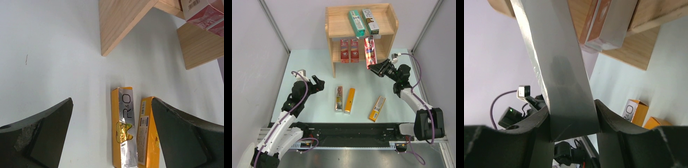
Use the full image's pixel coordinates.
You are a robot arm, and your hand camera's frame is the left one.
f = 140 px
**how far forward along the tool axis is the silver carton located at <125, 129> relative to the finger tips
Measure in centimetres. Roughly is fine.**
4 centimetres or so.

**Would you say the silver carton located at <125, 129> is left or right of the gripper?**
Going by the photo, right.

